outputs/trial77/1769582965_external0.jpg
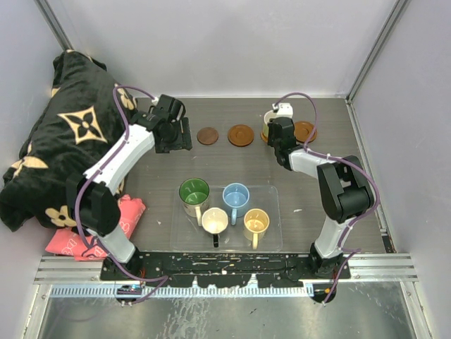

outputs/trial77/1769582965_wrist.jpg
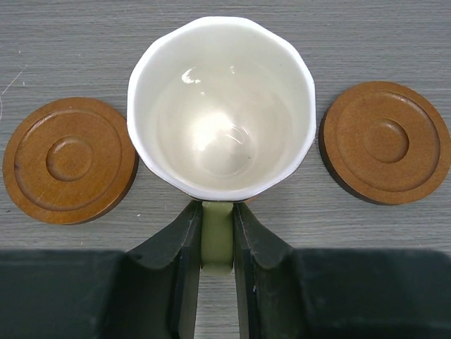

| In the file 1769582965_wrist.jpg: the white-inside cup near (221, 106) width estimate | 3.3 in. |
